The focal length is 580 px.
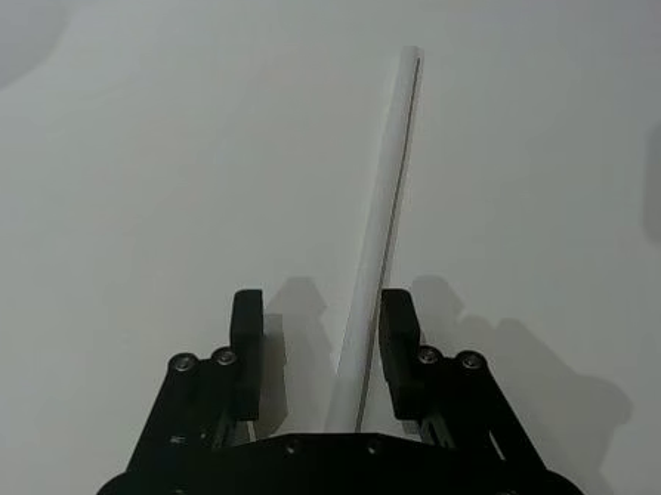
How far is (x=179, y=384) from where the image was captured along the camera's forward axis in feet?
0.467

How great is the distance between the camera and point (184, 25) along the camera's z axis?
0.272 meters

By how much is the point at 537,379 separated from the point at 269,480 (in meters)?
0.101

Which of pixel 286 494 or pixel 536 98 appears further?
pixel 536 98

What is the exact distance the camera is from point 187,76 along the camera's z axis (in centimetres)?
25.1

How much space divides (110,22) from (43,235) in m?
0.128

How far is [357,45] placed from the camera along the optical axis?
0.269 m

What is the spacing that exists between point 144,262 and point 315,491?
0.114 meters

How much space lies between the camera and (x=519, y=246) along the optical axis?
20.4 cm

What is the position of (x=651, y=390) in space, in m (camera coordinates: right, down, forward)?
(0.092, 0.041, 0.175)

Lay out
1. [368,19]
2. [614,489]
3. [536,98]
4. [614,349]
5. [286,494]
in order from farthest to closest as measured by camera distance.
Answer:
1. [368,19]
2. [536,98]
3. [614,349]
4. [614,489]
5. [286,494]

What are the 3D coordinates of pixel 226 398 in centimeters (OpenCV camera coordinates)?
(-2.5, 3.7, 14.1)

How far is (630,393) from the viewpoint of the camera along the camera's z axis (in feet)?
0.571

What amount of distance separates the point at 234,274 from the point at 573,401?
10.9 centimetres

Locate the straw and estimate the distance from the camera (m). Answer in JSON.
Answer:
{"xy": [389, 206], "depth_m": 0.211}

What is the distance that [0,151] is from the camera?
0.218 meters

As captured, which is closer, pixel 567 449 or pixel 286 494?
pixel 286 494

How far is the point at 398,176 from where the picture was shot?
0.725ft
